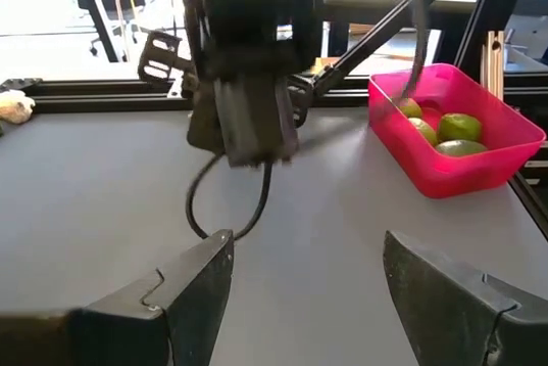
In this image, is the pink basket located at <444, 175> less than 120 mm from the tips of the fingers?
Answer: No.
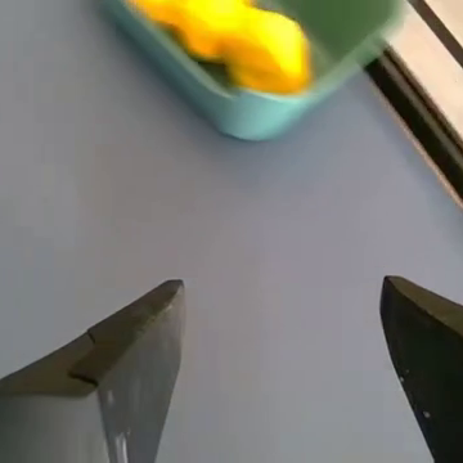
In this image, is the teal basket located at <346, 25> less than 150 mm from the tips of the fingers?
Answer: No.
